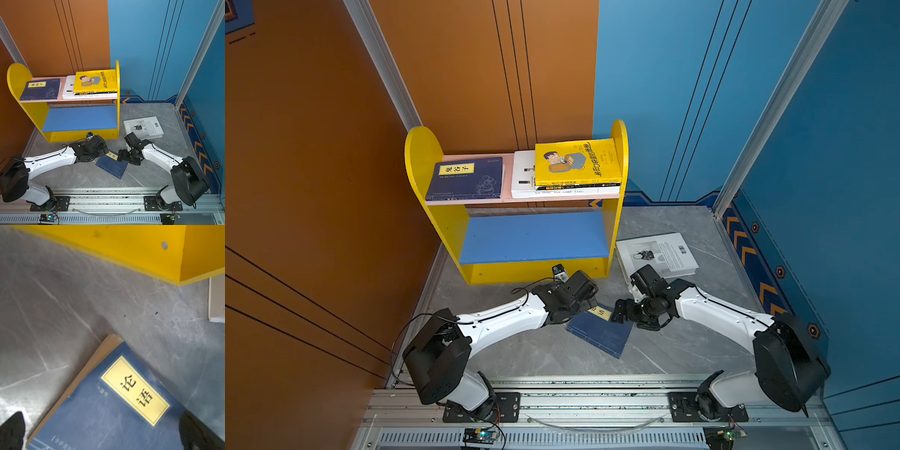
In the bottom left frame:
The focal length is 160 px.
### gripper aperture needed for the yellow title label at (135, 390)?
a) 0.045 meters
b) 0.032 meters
b)

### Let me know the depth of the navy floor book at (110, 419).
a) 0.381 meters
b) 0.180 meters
b)

